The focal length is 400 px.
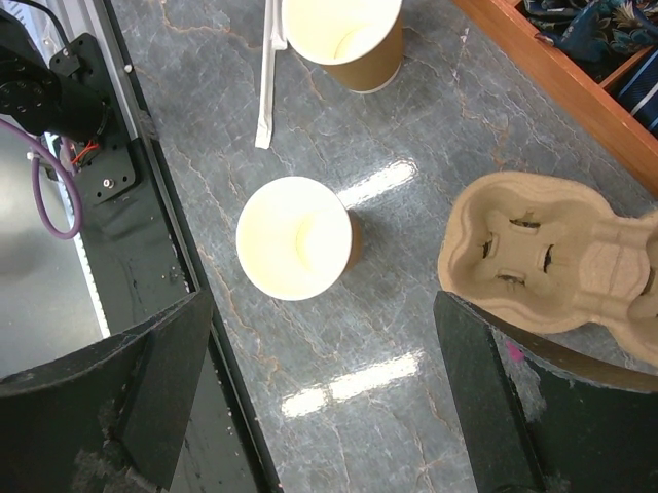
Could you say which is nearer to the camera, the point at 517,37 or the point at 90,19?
the point at 517,37

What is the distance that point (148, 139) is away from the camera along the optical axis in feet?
1.457

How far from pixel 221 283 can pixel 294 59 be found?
0.771 ft

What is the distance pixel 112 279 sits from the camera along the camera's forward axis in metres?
0.452

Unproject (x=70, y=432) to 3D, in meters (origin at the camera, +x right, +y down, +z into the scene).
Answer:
(-0.044, 0.032, 0.069)

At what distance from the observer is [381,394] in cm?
35.5

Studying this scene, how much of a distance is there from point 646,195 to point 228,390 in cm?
40.1

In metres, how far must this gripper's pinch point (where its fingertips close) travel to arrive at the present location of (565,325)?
0.196

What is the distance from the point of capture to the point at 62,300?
1.560 ft

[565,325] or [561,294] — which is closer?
[565,325]

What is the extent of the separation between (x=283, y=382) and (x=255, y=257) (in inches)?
5.66

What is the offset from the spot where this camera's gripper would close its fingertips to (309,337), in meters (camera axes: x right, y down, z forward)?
(-0.014, 0.064, 0.229)

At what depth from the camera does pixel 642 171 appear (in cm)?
28.6

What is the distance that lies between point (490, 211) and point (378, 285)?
0.370 feet

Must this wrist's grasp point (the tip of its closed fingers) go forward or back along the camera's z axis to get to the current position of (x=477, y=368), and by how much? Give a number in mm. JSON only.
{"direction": "back", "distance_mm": 39}

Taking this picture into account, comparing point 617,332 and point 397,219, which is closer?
point 617,332

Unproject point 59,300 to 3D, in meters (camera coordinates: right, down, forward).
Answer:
(-0.322, 0.064, 0.477)

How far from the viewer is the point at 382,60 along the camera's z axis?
1.011 feet

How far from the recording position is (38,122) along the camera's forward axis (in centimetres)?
38.1

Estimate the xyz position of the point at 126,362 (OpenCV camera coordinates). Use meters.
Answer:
(-0.044, 0.025, 0.088)

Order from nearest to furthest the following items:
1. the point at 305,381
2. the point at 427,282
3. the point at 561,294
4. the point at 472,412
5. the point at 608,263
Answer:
1. the point at 472,412
2. the point at 608,263
3. the point at 561,294
4. the point at 427,282
5. the point at 305,381

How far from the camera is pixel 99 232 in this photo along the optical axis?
0.460 m

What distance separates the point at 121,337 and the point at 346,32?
1.146 ft

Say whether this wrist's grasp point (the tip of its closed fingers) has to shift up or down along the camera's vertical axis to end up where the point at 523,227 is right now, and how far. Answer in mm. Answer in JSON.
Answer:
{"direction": "up", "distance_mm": 36}

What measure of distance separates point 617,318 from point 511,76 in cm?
20.5

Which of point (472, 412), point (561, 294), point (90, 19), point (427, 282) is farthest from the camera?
point (90, 19)

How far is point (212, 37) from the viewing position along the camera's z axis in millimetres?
423
